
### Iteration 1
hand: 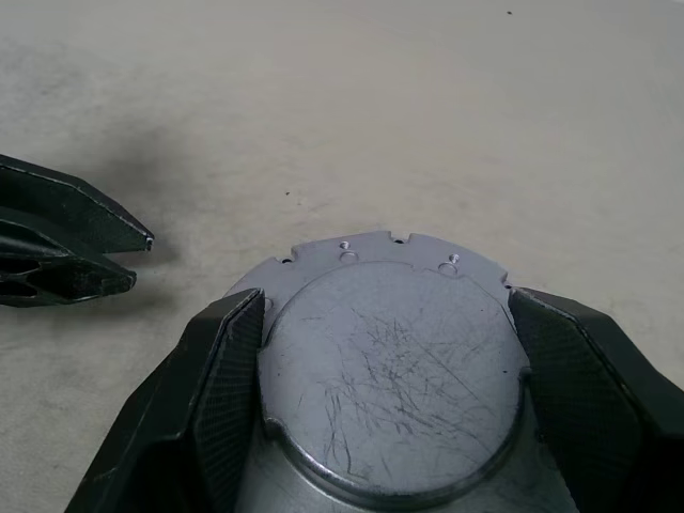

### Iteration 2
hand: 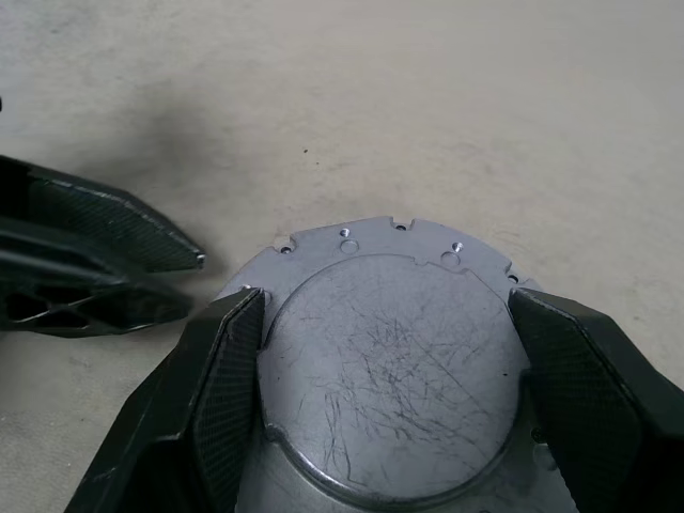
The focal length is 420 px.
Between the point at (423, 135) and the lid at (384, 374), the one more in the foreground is the lid at (384, 374).
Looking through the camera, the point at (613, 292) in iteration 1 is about 13.6 cm away.
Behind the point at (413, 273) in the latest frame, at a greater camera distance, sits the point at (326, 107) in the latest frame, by 8.2 cm.
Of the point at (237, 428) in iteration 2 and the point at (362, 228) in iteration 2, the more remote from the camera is the point at (362, 228) in iteration 2.
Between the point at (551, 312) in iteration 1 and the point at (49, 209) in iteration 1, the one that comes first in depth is the point at (551, 312) in iteration 1.
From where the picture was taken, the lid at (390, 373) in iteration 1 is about 8.7 cm away.
